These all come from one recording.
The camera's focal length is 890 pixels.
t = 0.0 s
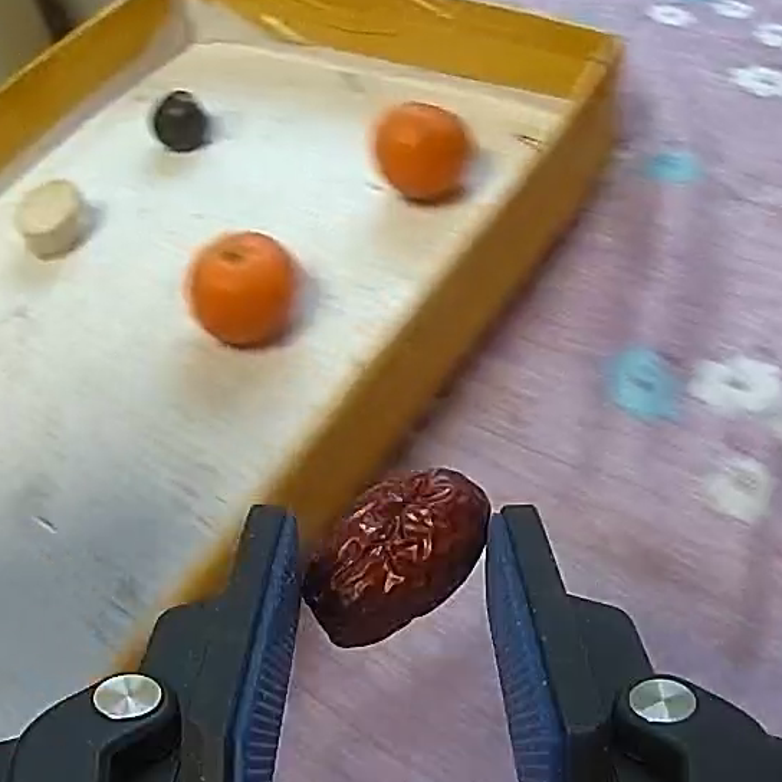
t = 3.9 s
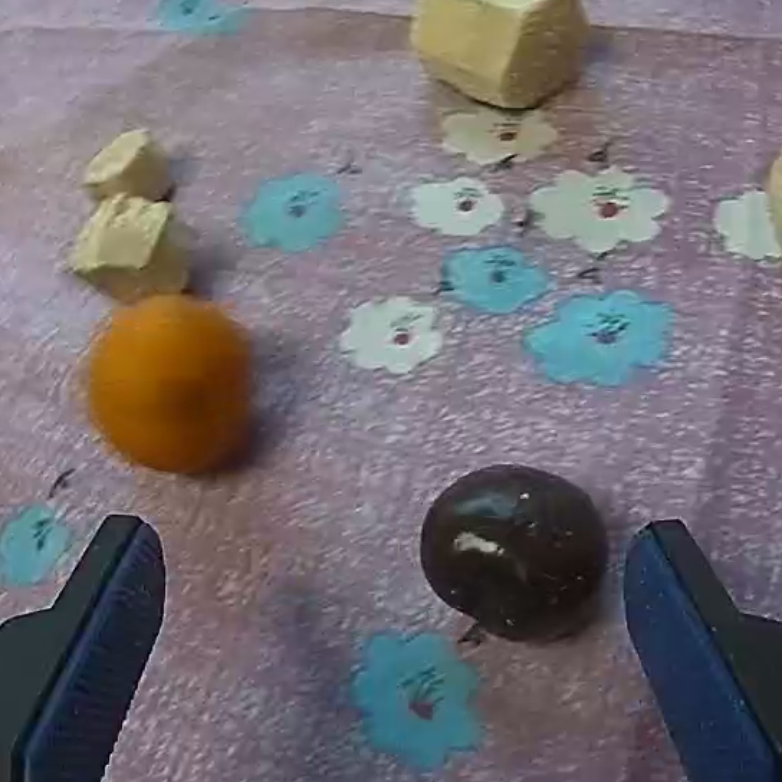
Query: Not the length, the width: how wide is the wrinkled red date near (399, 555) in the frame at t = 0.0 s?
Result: Maybe 1.9cm.
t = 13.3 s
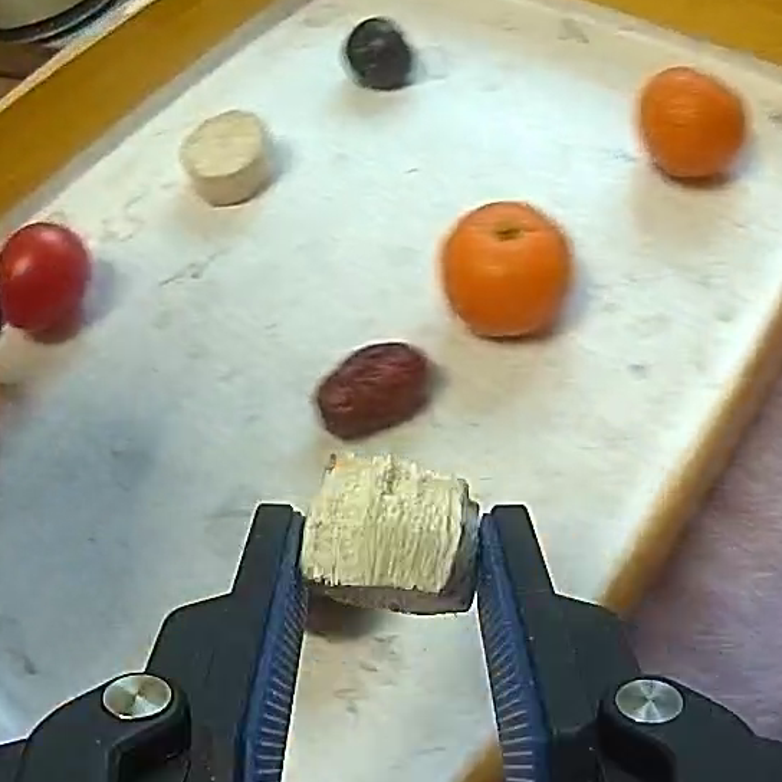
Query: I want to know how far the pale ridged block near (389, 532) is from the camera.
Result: 11.1cm.
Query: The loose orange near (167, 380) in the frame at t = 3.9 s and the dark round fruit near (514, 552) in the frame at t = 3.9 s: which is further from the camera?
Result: I'd go with the loose orange.
